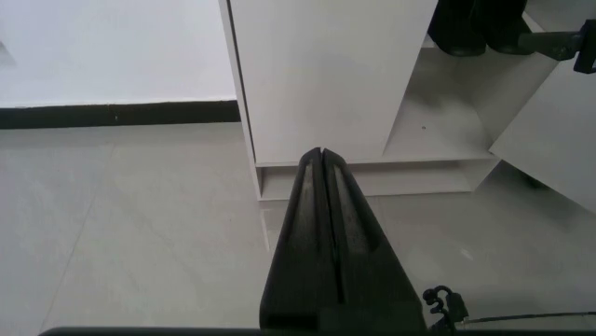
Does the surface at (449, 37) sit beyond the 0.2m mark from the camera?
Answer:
Yes
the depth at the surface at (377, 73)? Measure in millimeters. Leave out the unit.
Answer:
362
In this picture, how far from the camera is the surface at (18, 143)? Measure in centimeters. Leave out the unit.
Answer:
64.4
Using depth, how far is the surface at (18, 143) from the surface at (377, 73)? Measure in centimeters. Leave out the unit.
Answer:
74.6
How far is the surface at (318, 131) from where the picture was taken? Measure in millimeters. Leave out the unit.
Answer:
431
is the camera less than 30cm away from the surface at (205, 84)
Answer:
No
